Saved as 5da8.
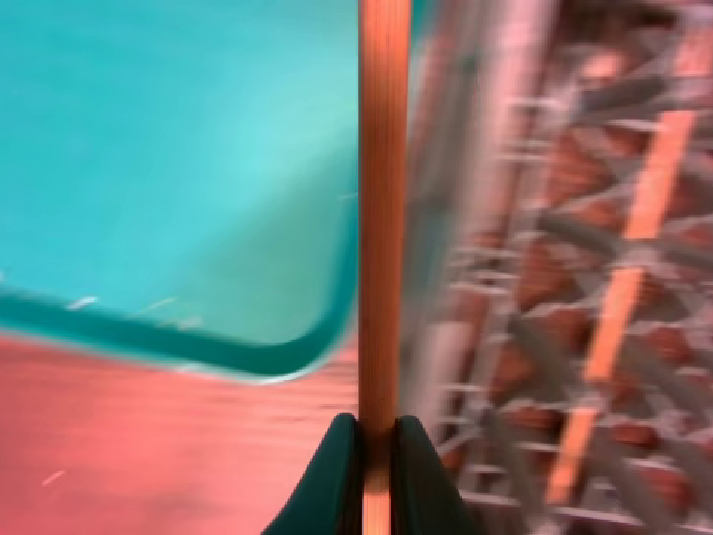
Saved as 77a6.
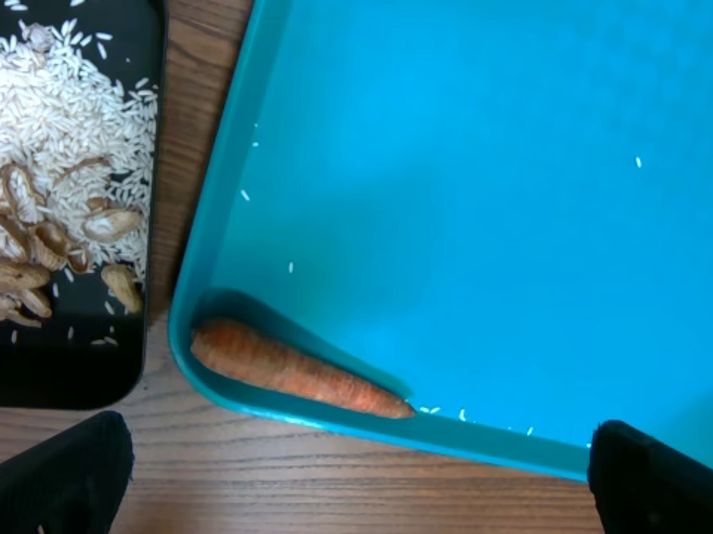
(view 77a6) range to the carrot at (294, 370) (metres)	0.24
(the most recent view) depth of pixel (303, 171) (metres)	0.24
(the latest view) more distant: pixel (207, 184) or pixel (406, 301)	pixel (406, 301)
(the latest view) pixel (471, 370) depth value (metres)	0.28
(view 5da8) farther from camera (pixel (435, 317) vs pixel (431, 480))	pixel (435, 317)
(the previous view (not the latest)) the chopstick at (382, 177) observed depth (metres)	0.07
